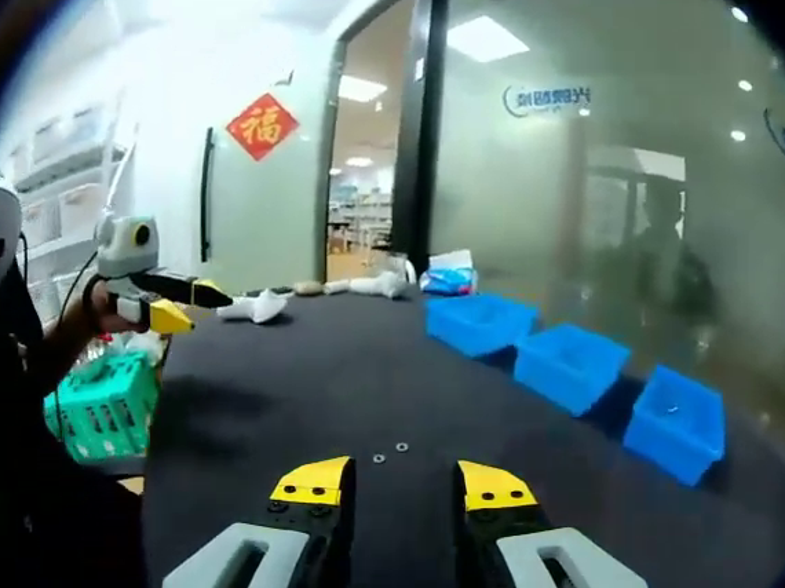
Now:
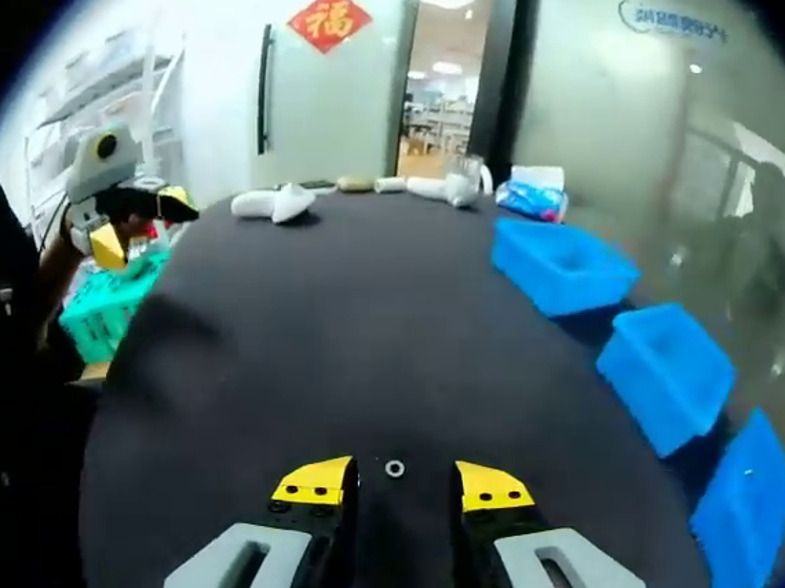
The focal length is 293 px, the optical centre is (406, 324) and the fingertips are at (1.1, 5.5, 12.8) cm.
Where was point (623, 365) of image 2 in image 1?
[533, 371]
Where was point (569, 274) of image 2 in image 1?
[486, 325]
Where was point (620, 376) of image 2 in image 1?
[533, 379]
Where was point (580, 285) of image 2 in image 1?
[495, 331]
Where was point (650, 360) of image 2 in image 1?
[555, 362]
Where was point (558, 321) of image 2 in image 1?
[484, 360]
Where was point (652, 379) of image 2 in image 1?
[559, 373]
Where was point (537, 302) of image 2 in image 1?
[465, 351]
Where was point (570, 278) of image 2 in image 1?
[487, 328]
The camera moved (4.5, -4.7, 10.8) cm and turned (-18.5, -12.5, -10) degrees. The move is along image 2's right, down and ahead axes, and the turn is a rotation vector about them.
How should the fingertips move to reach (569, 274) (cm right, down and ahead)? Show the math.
Same point in image 1: (486, 325)
Lens distortion: too large to triangulate
Estimated depth ≈ 22.9 cm
Right of the camera ≈ 14.6 cm
Down from the camera ≈ -4.5 cm
From the fingertips = (right, down, depth) − fingertips = (14.6, -4.5, 22.9) − (1.1, 5.5, 12.8) = (13.5, -10.0, 10.1) cm
Would the fingertips close on that exact spot? no
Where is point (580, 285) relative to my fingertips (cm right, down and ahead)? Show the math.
Same point in image 1: (495, 331)
Lens distortion: too large to triangulate
Estimated depth ≈ 24.1 cm
Right of the camera ≈ 16.6 cm
Down from the camera ≈ -3.7 cm
From the fingertips = (right, down, depth) − fingertips = (16.6, -3.7, 24.1) − (1.1, 5.5, 12.8) = (15.5, -9.2, 11.3) cm
Would the fingertips close on that exact spot? no
